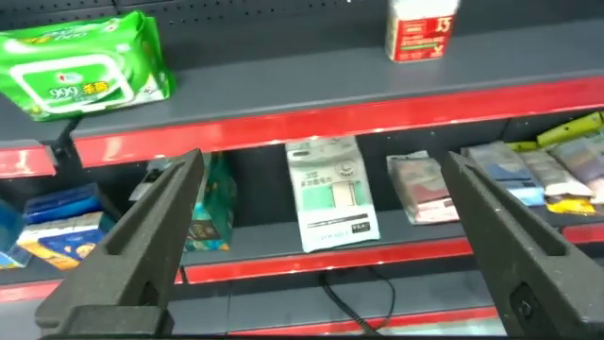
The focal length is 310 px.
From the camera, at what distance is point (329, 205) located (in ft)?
2.410

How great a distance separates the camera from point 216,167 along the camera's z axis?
716mm

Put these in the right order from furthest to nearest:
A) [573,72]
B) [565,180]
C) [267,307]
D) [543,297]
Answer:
[267,307] > [565,180] > [573,72] > [543,297]

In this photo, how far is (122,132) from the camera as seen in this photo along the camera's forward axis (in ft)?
1.408

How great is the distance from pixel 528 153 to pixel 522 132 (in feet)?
0.336

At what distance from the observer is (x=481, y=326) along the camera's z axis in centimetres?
102.7

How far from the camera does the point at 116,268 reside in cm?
7.5

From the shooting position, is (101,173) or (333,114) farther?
(101,173)

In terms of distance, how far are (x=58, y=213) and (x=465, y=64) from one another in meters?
0.920

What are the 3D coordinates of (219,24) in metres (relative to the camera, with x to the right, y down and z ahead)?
(-0.168, -0.310, 0.629)

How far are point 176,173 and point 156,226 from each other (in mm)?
32

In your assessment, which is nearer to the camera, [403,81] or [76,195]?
[403,81]

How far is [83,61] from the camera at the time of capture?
388mm

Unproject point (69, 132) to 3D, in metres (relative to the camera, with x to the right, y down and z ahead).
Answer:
(-0.340, -0.063, 0.449)

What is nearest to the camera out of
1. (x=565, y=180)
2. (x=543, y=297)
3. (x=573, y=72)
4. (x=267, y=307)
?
(x=543, y=297)

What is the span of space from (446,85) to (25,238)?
0.959 m

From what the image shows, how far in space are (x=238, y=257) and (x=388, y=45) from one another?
576 mm

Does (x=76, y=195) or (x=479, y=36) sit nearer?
(x=479, y=36)

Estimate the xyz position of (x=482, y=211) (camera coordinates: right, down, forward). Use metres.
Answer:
(0.060, 0.012, 0.102)

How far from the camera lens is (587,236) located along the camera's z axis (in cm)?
70.5

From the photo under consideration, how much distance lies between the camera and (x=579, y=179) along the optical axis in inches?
29.40

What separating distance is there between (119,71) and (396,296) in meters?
0.998

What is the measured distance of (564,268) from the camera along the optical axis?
0.248 ft
